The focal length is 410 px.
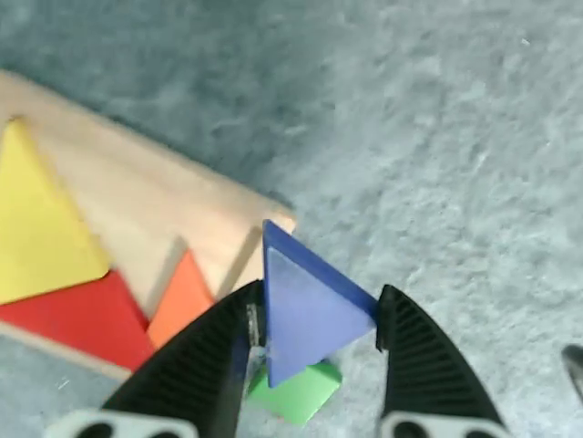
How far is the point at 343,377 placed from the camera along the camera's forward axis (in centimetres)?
21.2

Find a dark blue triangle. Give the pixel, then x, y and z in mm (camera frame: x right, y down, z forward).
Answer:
(297, 301), at (-1, 22, 112)

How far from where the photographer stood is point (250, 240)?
17.5cm

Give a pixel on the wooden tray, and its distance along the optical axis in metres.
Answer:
(165, 204), 0.170 metres

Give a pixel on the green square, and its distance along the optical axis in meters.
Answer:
(297, 391), 0.204 meters

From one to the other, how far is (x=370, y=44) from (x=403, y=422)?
12.0 cm

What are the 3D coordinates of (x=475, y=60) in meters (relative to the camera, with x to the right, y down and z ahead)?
(0.061, -0.056, 0.146)

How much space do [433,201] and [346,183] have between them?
37 millimetres

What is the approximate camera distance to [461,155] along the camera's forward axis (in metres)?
0.161

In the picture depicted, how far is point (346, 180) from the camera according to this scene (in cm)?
16.6

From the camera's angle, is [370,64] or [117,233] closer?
[370,64]

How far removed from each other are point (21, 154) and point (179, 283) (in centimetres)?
7.7

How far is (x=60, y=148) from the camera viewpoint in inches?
6.32

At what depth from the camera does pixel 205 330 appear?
100mm

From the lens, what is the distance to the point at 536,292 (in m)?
0.187

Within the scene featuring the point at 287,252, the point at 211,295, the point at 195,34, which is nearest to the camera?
the point at 287,252

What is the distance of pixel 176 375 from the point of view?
0.086 metres

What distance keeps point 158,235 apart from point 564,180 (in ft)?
0.551

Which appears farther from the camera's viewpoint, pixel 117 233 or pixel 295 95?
pixel 117 233

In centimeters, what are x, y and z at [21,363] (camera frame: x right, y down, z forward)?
(-14.6, 7.5, 21.4)
